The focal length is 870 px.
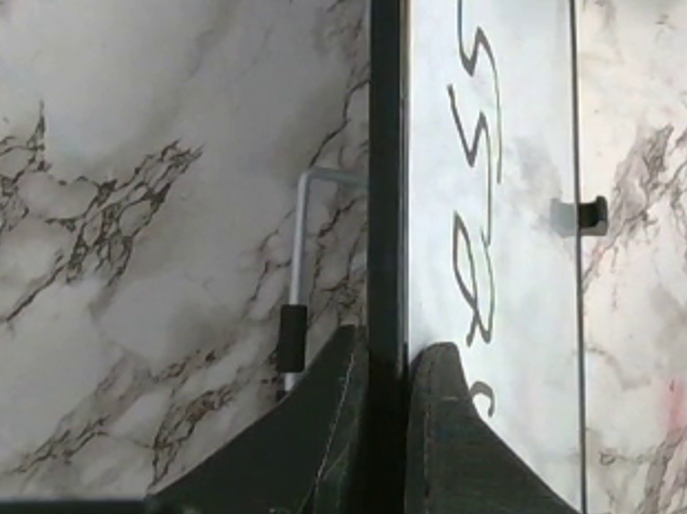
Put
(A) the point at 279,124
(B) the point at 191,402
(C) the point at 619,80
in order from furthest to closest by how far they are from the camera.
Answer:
(C) the point at 619,80 > (A) the point at 279,124 > (B) the point at 191,402

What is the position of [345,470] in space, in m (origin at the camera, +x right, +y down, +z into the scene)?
(0.000, 0.022, 0.090)

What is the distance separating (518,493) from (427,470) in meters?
0.011

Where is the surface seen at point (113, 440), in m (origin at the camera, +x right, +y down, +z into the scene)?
(-0.078, 0.062, 0.302)

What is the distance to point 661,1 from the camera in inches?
20.26

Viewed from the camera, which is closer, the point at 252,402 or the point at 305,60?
the point at 252,402

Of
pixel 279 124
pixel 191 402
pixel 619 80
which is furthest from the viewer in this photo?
pixel 619 80

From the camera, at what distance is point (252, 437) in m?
0.099

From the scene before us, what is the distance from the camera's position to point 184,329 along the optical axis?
32.1 centimetres

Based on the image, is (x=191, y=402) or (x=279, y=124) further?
(x=279, y=124)

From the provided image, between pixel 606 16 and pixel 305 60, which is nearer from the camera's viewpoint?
pixel 305 60

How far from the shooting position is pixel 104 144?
313 mm

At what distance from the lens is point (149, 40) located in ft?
1.071

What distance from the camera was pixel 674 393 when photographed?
47.7cm

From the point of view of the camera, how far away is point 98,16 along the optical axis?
31.7cm

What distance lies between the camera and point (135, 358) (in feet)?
1.016

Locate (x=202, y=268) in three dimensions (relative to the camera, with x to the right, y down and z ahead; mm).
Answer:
(-52, 4, 327)

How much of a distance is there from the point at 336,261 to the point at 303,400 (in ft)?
0.813

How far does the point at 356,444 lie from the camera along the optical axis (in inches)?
3.80

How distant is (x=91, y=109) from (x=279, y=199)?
0.258ft

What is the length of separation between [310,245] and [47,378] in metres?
0.112

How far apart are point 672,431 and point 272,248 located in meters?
0.269

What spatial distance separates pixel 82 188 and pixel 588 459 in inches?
10.99
